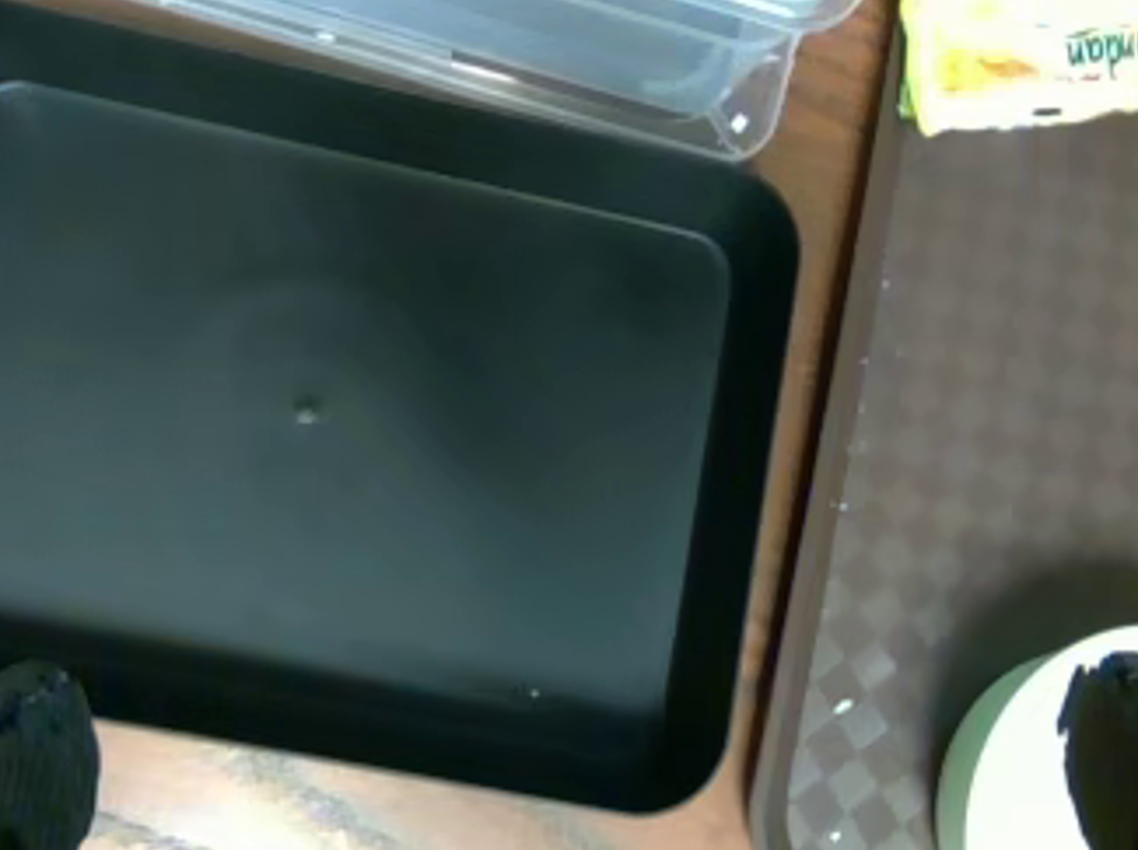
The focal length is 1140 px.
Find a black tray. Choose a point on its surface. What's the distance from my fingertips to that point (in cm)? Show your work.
Where the fingertips would meet: at (562, 719), depth ≈ 9.5 cm
Black tray: at (257, 421), depth ≈ 34.2 cm
Forward = object depth - fingertip depth = 34.2 - 9.5 = 24.7 cm
Right of the fingertips ≈ -9.4 cm
Down from the fingertips ≈ -0.2 cm
Straight-line distance = sqrt(forward^2 + right^2 + down^2) = sqrt(24.7^2 + (-9.4)^2 + (-0.2)^2) = 26.4 cm
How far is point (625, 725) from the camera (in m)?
0.337
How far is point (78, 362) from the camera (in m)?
0.339
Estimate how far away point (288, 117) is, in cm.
35.7
